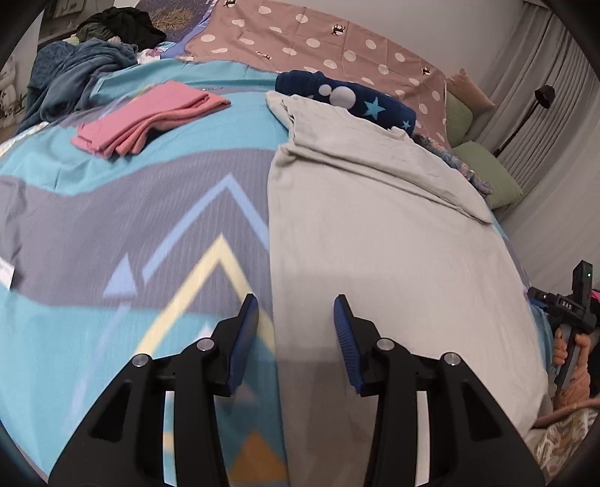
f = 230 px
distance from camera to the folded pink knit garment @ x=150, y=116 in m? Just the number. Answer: 0.245
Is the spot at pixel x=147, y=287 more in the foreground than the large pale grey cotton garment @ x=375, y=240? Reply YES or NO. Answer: YES.
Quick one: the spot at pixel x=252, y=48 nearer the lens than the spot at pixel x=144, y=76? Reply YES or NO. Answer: NO.
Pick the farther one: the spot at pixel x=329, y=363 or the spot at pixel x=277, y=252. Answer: spot at pixel x=277, y=252
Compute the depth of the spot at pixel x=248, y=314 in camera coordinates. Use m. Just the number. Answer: 0.101
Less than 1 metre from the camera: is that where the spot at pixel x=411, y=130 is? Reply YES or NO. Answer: YES.
